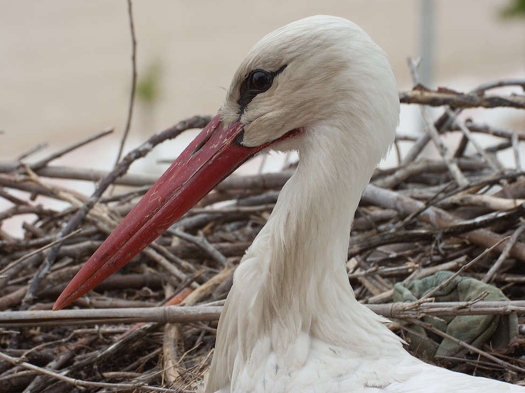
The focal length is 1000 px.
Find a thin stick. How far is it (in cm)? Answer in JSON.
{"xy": [132, 77], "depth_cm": 79.0}
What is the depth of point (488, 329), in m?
0.607
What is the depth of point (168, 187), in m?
0.572
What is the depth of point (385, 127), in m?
0.545
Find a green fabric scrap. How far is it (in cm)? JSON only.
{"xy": [457, 324], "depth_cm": 61.5}
